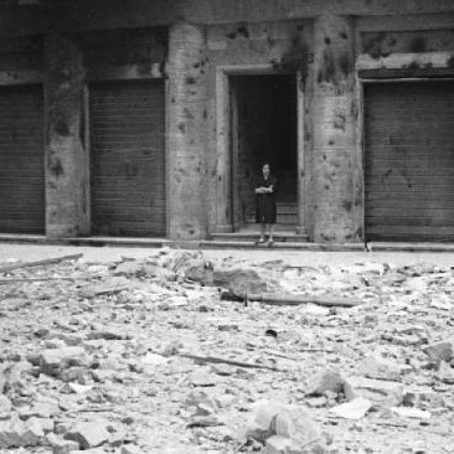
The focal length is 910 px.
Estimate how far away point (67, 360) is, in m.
7.406
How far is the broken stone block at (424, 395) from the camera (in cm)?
660.9
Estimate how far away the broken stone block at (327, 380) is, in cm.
678.5
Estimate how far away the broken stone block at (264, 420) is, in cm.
558.2
